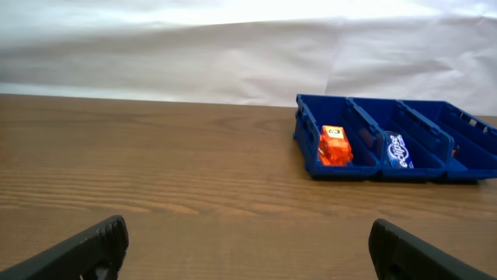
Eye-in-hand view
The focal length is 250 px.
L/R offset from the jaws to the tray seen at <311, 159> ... right: 3.5 inches
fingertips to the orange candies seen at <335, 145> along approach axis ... 11.3 inches
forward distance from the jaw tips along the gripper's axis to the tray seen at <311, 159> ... 10.9 inches
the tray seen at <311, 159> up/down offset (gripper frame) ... down: 5.1 inches
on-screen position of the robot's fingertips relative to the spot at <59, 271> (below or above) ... above
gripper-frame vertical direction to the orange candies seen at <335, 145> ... down
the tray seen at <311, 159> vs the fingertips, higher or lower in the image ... higher
